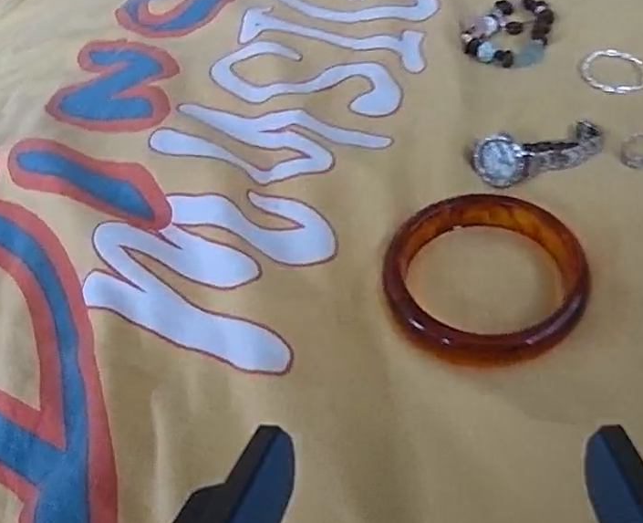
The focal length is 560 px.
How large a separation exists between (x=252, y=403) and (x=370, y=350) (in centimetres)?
4.4

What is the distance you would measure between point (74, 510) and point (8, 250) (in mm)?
142

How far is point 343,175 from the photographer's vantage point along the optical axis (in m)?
0.239

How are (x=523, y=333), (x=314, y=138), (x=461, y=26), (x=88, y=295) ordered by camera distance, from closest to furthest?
1. (x=523, y=333)
2. (x=88, y=295)
3. (x=314, y=138)
4. (x=461, y=26)

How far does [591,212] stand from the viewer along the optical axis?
210 mm

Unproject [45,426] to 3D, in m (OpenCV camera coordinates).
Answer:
(-0.109, 0.060, 0.191)

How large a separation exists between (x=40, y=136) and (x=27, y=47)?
0.582 ft

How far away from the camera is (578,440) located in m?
0.155

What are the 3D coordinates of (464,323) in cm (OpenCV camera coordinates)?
(4.9, 2.1, 18.9)

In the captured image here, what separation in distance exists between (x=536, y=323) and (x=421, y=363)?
0.041 meters

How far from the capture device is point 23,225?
10.25 inches

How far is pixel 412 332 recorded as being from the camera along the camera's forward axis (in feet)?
0.616

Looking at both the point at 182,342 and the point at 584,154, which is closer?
the point at 182,342

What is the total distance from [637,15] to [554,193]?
0.177 meters

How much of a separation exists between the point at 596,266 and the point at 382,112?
127mm

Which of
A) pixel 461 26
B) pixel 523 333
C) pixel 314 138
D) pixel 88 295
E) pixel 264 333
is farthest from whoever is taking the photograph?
pixel 461 26

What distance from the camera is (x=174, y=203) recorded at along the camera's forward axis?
9.51 inches

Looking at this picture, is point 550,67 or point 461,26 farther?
point 461,26

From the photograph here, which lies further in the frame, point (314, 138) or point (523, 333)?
point (314, 138)

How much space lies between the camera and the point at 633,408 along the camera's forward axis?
0.516ft

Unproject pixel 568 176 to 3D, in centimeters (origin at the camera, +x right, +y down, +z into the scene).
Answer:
(10.6, -3.8, 22.4)

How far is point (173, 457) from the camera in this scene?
175 millimetres

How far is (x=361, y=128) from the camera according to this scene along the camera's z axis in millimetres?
258
